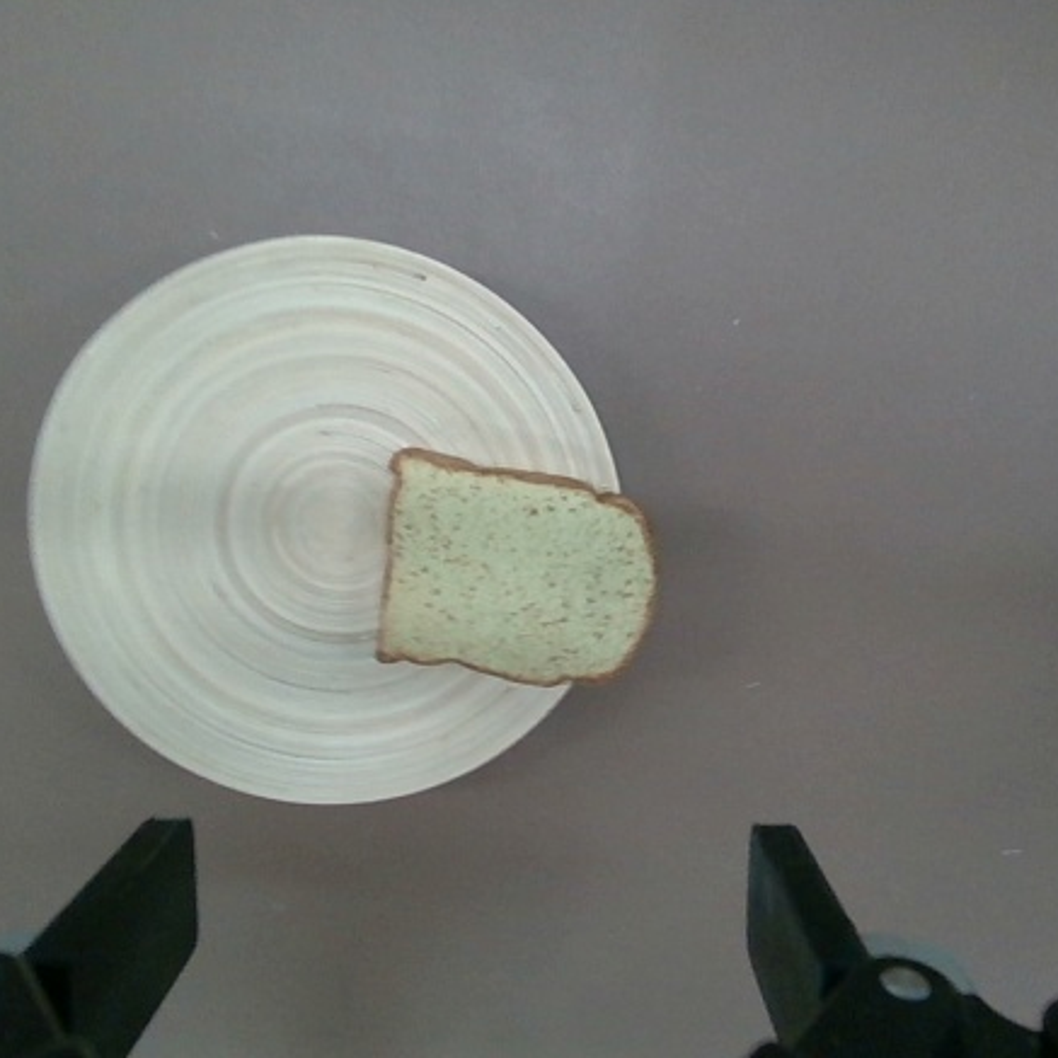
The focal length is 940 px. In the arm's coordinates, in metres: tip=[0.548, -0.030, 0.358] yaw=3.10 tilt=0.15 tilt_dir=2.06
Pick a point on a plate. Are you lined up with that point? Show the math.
Plate: pixel (223, 429)
Going straight down, the gripper lands at: (467, 474)
Gap right in the picture: about -0.125 m
Gap up in the picture: about 0.024 m
Picture right, in the arm's axes = (cos(yaw), sin(yaw)) = (cos(3.10), sin(3.10)) = (-0.999, 0.042)
Picture up, in the arm's axes = (-sin(yaw), cos(yaw)) = (-0.042, -0.999)
Move = gap right * picture right + gap up * picture up = -0.125 * (-0.999, 0.042) + 0.024 * (-0.042, -0.999) = (0.124, -0.029) m
New position = tip + move = (0.548, -0.030) + (0.124, -0.029) = (0.672, -0.059) m
Distance to move = sqrt(0.124^2 + (-0.029)^2) = 0.127 m
Lined up (within 0.02 m)? 0.127 >= 0.02, so no
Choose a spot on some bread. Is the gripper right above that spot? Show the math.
Bread: pixel (519, 579)
Going straight down, the gripper lands at: (467, 474)
Gap right in the picture: about 0.025 m
Gap up in the picture: about -0.055 m
Picture right, in the arm's axes = (cos(yaw), sin(yaw)) = (cos(3.10), sin(3.10)) = (-0.999, 0.042)
Picture up, in the arm's axes = (-sin(yaw), cos(yaw)) = (-0.042, -0.999)
Move = gap right * picture right + gap up * picture up = 0.025 * (-0.999, 0.042) + (-0.055) * (-0.042, -0.999) = (-0.023, 0.056) m
New position = tip + move = (0.548, -0.030) + (-0.023, 0.056) = (0.525, 0.026) m
Distance to move = sqrt((-0.023)^2 + 0.056^2) = 0.061 m
Lined up (within 0.02 m)? 0.061 >= 0.02, so no
